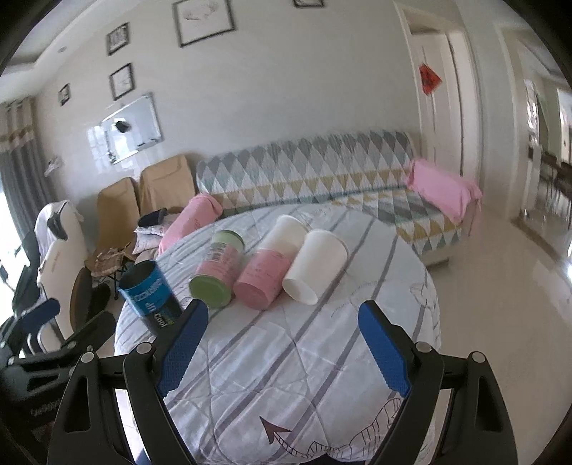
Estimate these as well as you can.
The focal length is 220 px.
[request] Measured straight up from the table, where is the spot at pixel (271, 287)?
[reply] Its height is 0.033 m.
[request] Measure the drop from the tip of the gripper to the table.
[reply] The tips are 0.124 m up.
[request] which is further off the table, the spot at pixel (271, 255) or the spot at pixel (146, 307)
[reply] The spot at pixel (146, 307) is higher.
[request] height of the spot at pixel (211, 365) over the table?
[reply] Its height is 0.000 m.
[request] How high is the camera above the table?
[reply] The camera is at 0.224 m.
